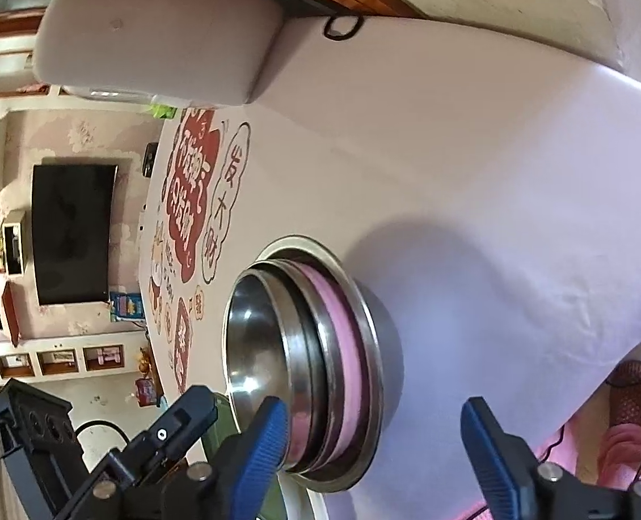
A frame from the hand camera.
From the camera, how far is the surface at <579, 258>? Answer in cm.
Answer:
10.5 centimeters
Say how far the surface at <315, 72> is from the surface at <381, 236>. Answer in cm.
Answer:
16.3 centimeters
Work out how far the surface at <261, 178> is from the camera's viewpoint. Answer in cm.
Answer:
31.4 centimeters
